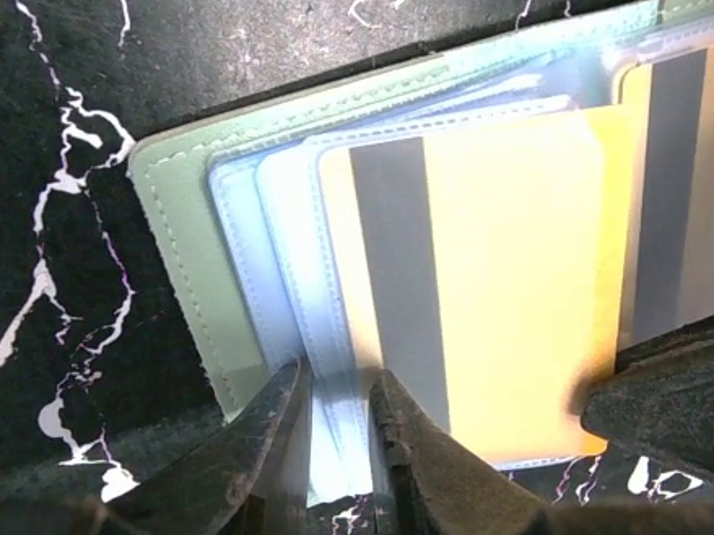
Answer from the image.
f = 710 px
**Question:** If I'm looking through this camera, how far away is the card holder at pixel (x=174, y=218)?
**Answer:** 0.124 meters

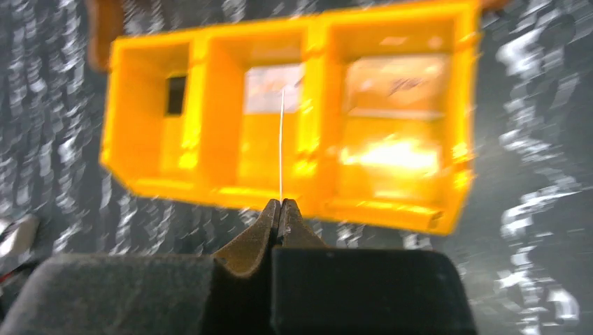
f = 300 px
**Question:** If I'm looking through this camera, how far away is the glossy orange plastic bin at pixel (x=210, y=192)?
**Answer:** 0.320 meters

